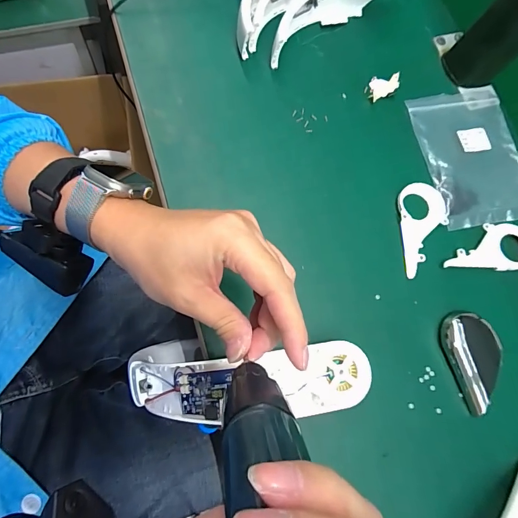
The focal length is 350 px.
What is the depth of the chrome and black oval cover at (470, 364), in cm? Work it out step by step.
Opposite edges: (444, 317), (486, 413)
Physical size ≈ 9.3 cm
Size in pixels = √((486 − 444)² + (413 − 317)²) = 105 px
Distance = focal length × physical size / size in pixels = 350 × 9.3 / 105 = 31.0 cm
